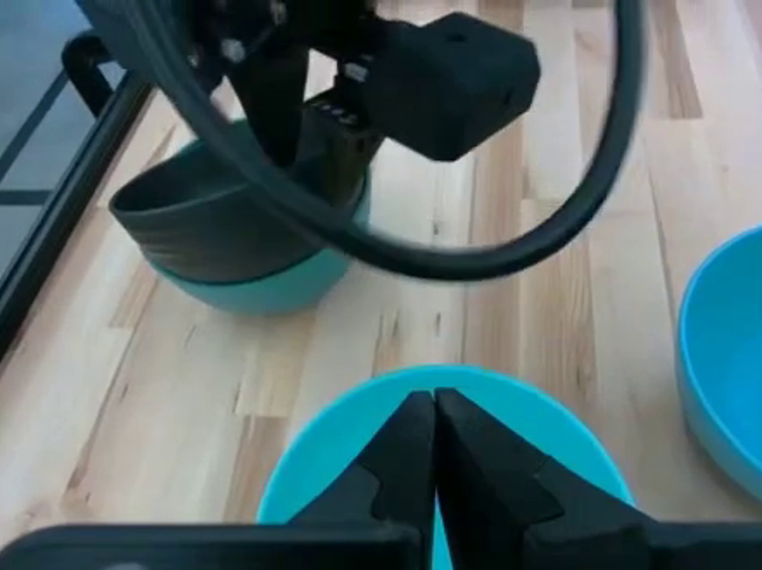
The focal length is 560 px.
The Euclidean distance from the gripper fingertips to the teal bowl seen at <339, 432> is 15 cm.
